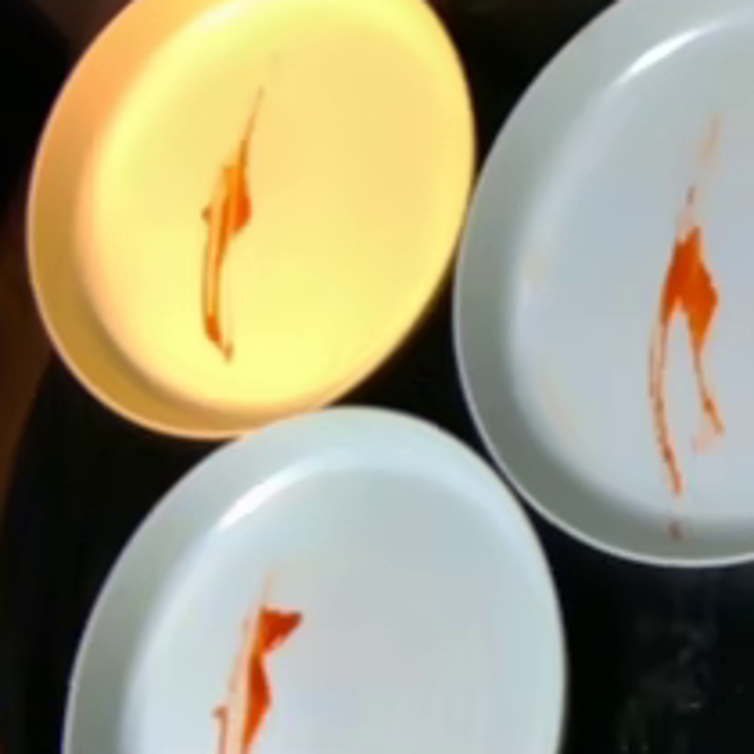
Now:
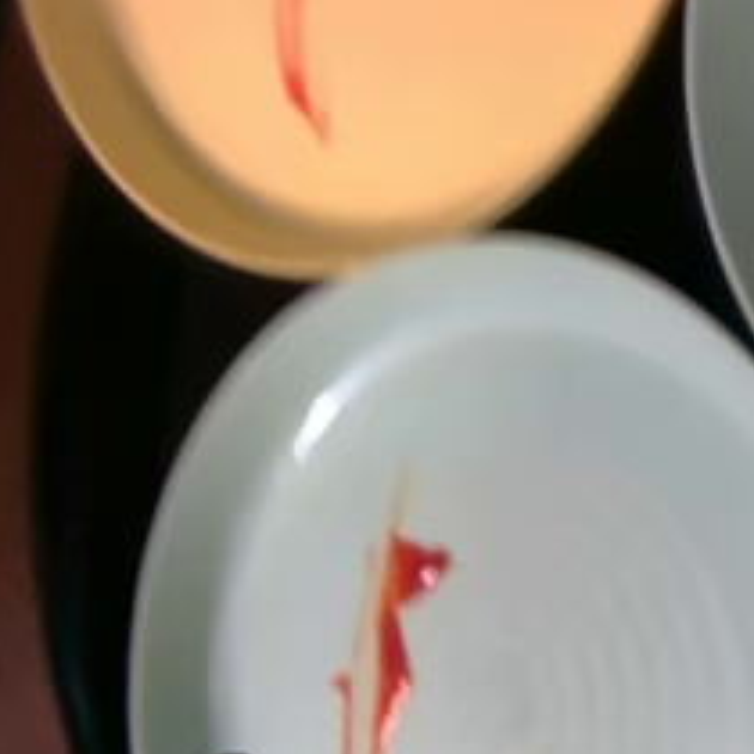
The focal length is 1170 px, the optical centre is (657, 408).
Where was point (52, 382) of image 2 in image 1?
[12, 527]
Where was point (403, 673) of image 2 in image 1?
[265, 699]
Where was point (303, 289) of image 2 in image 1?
[213, 447]
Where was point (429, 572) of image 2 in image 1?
[285, 629]
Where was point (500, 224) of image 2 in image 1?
[338, 401]
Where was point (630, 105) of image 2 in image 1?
[417, 335]
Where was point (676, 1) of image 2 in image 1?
[449, 276]
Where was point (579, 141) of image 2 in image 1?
[393, 353]
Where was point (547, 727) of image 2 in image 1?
[361, 717]
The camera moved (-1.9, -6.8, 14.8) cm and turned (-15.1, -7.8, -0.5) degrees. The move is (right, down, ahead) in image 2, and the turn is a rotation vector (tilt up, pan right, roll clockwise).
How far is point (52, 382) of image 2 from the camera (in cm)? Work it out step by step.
Match in image 1: (12, 527)
Lens distortion: small
Corrected for the turn = (12, 527) rotated by (15.1, 7.8, 0.5) degrees = (203, 214)
Parallax in y = 214 − 382 = -168 px
Pixels from centre = 214 − 408 = -194 px
Depth = (focal length × move down − pixels from centre × move ahead) / parallax = (1170 × (-6.8) − (-194) × 14.8) / (-168) = (-7956 − (-2871.2)) / (-168) = -5084.8 / (-168) = 30.3 cm
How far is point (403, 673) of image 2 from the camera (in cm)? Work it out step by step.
Match in image 1: (265, 699)
Lens distortion: small
Corrected for the turn = (265, 699) rotated by (15.1, 7.8, 0.5) degrees = (444, 377)
Parallax in y = 377 − 673 = -296 px
Pixels from centre = 377 − 408 = -31 px
Depth = (focal length × move down − pixels from centre × move ahead) / parallax = (1170 × (-6.8) − (-31) × 14.8) / (-296) = (-7956 − (-458.8)) / (-296) = -7497.2 / (-296) = 25.3 cm
